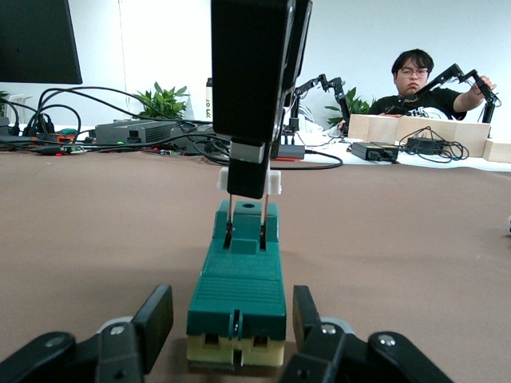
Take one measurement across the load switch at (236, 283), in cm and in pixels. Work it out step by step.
Real span ≈ 4.2 cm
Opposite edges: (197, 282), (284, 285)
Apparent span = √((284 - 197)² + (285 - 282)²) = 87 px
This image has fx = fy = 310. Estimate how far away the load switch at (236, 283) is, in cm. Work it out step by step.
Distance from the camera = focal length · real span / apparent span = 310 · 4.2 / 87 = 15.0 cm
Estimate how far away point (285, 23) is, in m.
0.117
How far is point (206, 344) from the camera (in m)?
0.136
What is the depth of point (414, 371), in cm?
9.1
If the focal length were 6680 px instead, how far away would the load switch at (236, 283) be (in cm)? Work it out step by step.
Distance from the camera = focal length · real span / apparent span = 6680 · 4.2 / 87 = 322.5 cm
